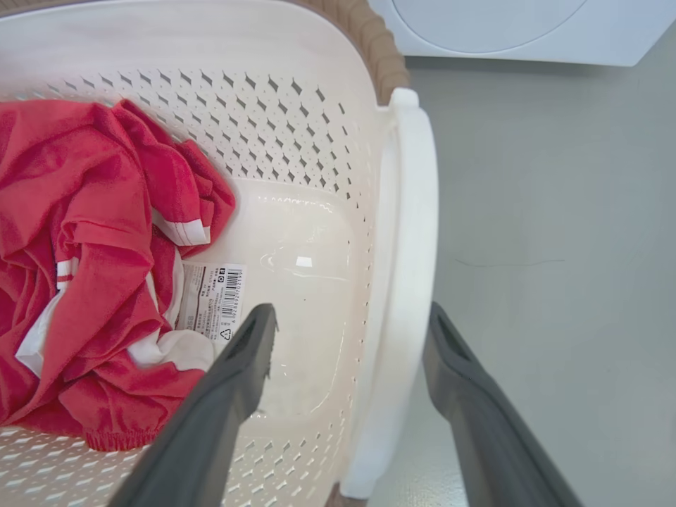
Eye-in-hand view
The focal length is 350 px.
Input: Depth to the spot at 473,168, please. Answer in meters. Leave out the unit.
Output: 0.243
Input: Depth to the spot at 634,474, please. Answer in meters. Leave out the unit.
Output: 0.189
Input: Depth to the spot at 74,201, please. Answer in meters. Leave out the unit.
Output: 0.181
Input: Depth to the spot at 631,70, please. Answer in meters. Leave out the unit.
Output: 0.238
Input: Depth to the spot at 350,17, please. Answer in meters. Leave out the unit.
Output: 0.117
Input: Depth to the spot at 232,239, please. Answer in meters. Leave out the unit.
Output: 0.246
